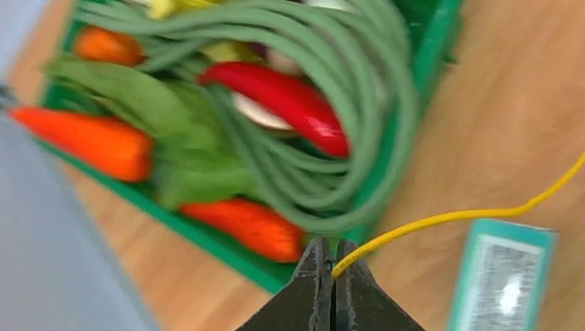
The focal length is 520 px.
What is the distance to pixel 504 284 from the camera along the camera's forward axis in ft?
0.970

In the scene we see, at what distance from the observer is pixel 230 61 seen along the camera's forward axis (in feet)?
1.373

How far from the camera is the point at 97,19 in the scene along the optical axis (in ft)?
1.575

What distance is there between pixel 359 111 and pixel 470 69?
10.4 centimetres

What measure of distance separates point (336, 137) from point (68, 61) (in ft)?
0.904

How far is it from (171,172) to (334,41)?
0.578ft

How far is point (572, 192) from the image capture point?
31.9 cm

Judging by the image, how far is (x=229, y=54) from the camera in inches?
16.43

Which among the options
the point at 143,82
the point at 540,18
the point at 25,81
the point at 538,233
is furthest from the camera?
the point at 25,81

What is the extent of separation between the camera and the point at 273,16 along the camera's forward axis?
0.342 metres

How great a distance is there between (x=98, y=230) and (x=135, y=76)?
190 millimetres

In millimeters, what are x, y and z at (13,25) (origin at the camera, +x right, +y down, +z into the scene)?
(-344, -173, 687)

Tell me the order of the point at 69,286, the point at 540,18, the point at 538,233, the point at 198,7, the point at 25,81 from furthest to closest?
the point at 25,81 > the point at 69,286 > the point at 198,7 > the point at 540,18 > the point at 538,233

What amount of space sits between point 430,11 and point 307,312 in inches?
12.99

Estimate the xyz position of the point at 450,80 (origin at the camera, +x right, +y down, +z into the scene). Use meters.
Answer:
(0.115, -0.062, 0.375)

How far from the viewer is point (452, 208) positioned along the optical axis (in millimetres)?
359

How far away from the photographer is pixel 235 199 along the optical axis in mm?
405

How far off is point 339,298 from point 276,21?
0.883ft

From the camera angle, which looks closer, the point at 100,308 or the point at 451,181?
the point at 451,181

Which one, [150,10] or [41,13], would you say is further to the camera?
[41,13]

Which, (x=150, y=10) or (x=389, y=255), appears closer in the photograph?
(x=389, y=255)

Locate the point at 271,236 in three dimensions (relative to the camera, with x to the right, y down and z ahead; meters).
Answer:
(-0.014, 0.051, 0.374)

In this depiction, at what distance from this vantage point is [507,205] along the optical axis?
34.0 cm
